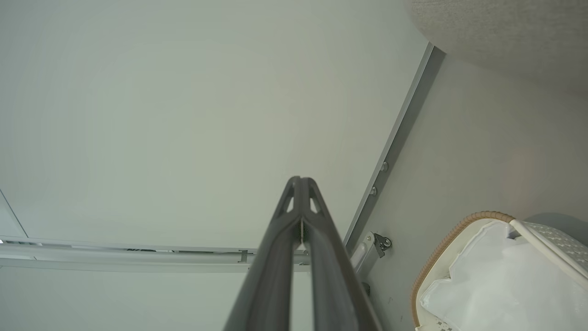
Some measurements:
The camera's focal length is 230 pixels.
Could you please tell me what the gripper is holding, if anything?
Nothing
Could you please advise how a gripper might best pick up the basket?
Grip it gently by its rim
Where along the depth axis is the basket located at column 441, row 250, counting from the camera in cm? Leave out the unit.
40
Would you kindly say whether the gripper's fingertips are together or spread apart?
Together
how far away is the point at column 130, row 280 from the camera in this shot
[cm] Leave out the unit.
65
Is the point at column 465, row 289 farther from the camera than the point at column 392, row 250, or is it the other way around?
point at column 392, row 250
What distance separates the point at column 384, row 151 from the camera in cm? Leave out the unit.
73
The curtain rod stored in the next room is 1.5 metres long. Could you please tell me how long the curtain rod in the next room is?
The curtain rod in the next room is 1.5 metres long.
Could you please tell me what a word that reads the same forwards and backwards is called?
A palindrome
